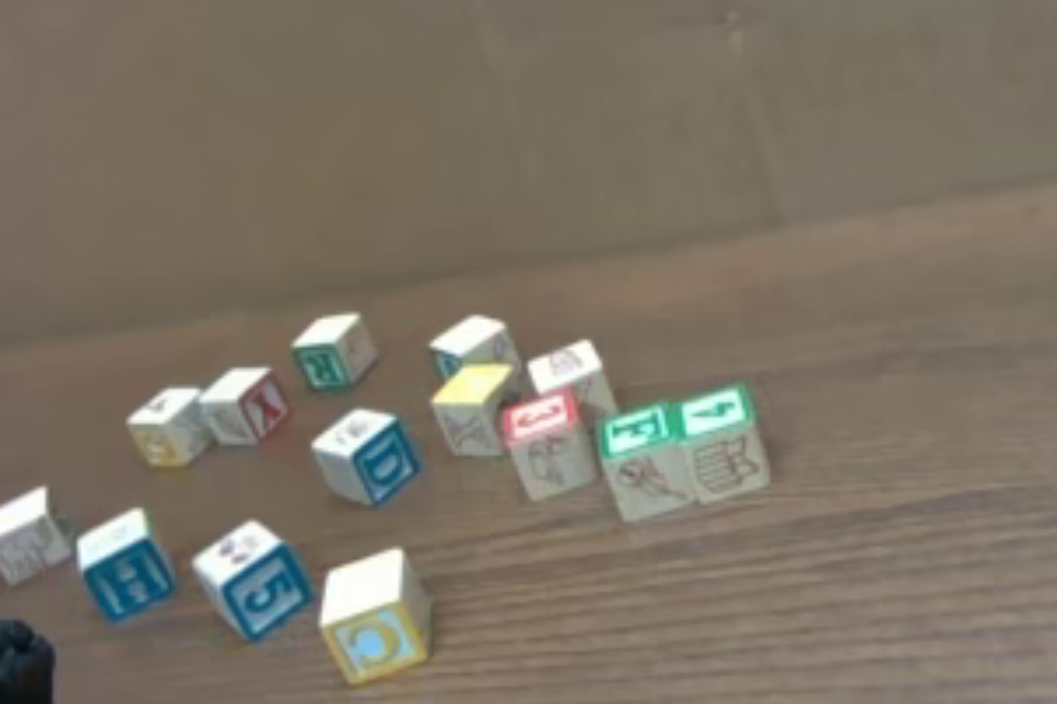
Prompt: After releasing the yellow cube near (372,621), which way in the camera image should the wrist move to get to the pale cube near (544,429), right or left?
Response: right

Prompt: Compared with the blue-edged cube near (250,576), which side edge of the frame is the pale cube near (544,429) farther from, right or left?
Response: left

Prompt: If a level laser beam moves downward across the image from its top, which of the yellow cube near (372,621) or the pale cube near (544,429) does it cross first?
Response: the pale cube

